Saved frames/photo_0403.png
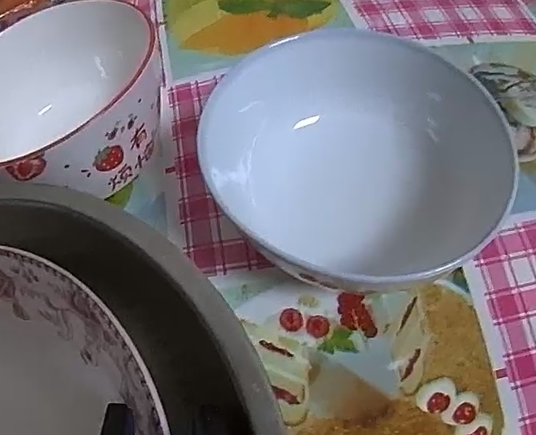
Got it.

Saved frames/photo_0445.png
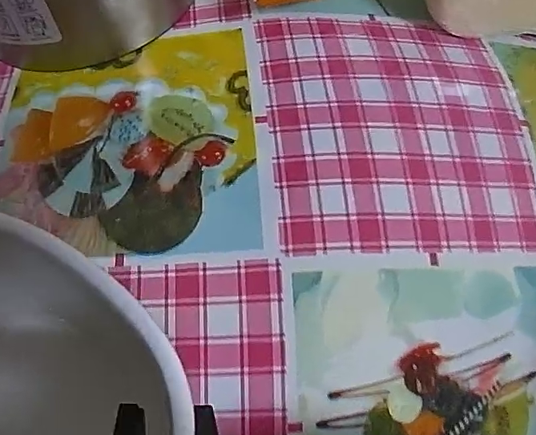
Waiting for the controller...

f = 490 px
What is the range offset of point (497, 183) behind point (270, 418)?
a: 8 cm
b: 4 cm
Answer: b
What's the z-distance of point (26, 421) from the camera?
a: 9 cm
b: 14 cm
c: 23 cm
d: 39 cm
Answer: b
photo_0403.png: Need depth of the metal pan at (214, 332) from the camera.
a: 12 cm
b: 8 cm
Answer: a
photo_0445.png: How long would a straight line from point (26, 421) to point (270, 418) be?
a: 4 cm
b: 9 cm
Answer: b
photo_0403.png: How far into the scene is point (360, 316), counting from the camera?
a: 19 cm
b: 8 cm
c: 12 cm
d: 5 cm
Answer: a
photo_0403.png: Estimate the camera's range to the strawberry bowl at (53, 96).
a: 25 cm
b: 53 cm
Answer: a
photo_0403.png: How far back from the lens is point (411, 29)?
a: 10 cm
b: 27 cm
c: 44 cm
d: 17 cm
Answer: b
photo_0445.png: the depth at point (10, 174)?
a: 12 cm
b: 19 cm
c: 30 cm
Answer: b
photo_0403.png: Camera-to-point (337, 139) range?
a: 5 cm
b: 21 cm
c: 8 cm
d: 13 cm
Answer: b
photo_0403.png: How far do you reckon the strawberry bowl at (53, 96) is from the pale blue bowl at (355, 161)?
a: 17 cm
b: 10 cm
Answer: a
